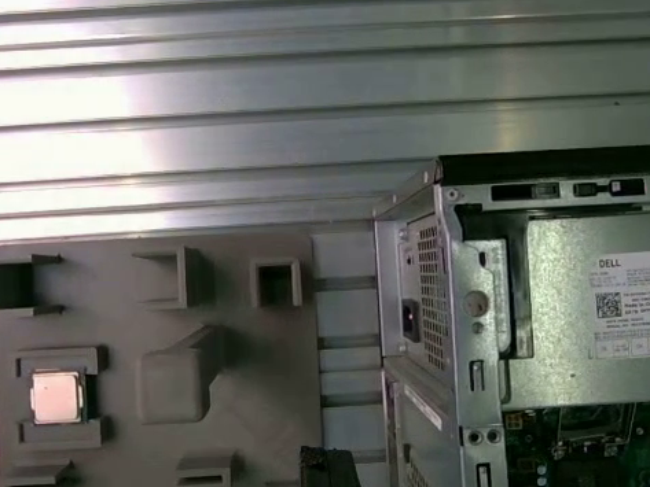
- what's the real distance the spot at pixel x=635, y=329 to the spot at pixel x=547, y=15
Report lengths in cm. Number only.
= 26.5
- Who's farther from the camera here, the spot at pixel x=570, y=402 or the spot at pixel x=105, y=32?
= spot at pixel x=105, y=32
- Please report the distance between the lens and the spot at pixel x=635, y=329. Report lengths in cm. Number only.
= 22.3
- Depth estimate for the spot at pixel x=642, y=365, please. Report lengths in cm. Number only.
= 22.3
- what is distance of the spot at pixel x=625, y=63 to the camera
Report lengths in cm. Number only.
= 39.9
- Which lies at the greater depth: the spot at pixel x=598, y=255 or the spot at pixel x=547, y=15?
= spot at pixel x=547, y=15
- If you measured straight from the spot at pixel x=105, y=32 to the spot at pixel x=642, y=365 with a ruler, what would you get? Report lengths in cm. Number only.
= 37.8
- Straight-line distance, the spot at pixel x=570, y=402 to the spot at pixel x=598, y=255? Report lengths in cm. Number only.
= 6.0
